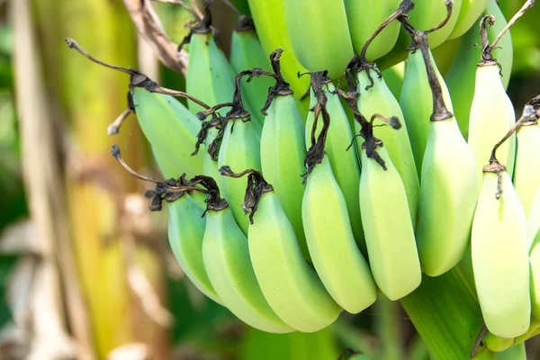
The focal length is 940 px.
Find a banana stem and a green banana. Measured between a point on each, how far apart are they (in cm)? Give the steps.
Banana stem: pixel (433, 80), depth ~ 59.5 cm
Green banana: pixel (444, 184), depth ~ 60.1 cm
Offset in the image plane ~ 6.6 cm
Depth offset = 60.1 - 59.5 = 0.6 cm
Distance = sqrt(offset in the image plane**2 + depth offset**2) = sqrt(6.6**2 + 0.6**2) = 6.6 cm
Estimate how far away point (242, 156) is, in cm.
64.7
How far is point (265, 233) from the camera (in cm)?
61.1
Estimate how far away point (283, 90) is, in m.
0.629
